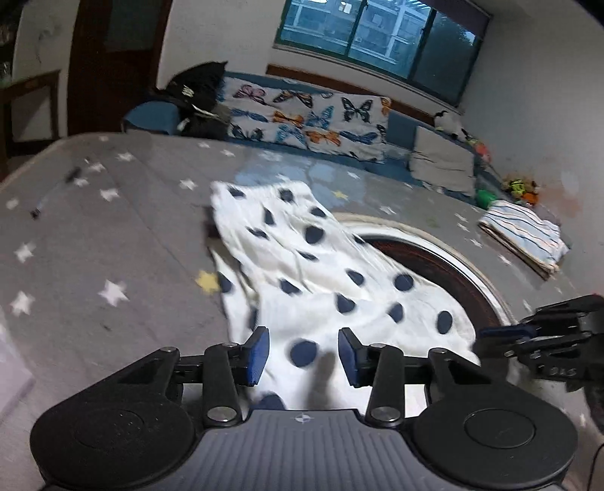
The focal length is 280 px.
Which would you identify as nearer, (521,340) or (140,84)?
(521,340)

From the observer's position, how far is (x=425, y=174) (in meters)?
1.813

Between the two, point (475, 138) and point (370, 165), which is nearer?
point (370, 165)

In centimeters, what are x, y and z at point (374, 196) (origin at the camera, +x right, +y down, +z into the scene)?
(11.1, -11.1, 43.1)

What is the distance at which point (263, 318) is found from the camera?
182 millimetres

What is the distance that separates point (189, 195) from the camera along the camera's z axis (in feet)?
0.991

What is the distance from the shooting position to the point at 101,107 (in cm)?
155.9

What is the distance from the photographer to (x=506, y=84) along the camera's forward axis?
1.691 m

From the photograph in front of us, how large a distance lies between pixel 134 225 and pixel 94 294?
0.093m

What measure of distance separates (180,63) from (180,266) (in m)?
1.999

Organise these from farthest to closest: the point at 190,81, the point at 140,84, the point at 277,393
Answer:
1. the point at 140,84
2. the point at 190,81
3. the point at 277,393

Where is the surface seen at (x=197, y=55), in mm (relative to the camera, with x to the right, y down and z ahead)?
(-734, -1437, 1416)

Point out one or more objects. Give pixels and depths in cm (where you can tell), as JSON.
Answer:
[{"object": "dark bag", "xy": [199, 94], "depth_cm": 123.2}, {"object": "grey star-patterned bed", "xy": [94, 234], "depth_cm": 21.2}, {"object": "window", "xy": [377, 34]}]

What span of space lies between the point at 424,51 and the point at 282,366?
123.52 inches

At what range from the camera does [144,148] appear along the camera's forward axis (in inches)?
14.86

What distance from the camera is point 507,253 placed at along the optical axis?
0.444 m

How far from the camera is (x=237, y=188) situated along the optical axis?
283 mm

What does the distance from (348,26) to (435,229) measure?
8.627ft
